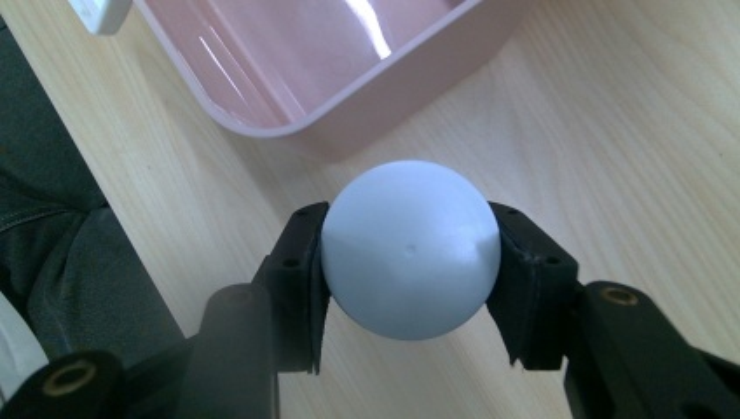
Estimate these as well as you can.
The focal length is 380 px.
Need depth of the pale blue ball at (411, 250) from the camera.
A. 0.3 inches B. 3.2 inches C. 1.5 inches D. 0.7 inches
B
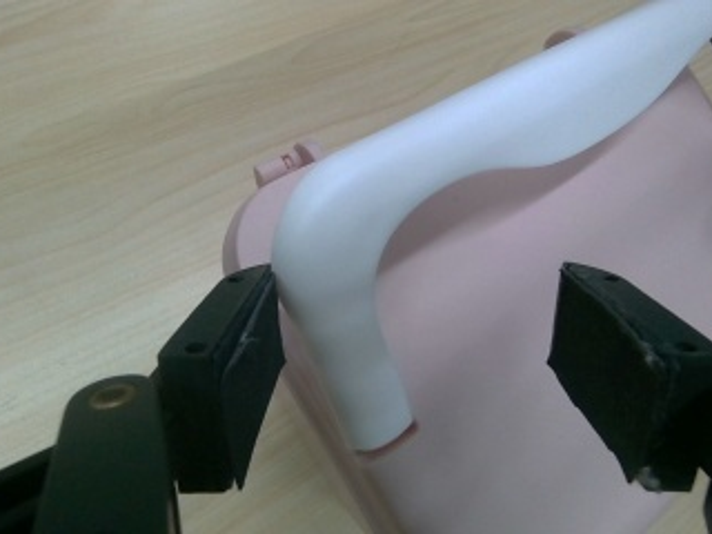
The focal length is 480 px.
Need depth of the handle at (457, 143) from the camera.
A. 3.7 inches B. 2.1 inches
A
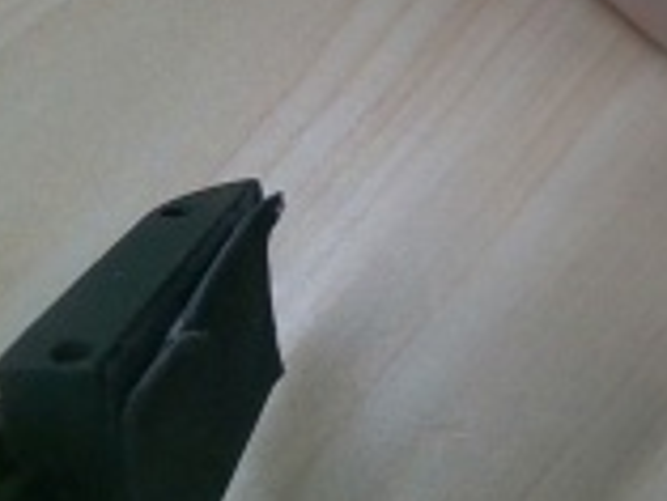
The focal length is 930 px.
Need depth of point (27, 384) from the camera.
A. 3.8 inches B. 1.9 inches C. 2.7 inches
C
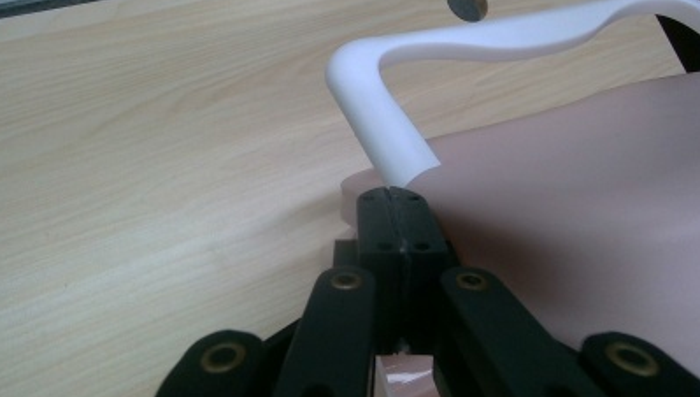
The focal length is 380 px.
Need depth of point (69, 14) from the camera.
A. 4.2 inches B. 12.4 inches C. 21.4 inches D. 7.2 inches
B
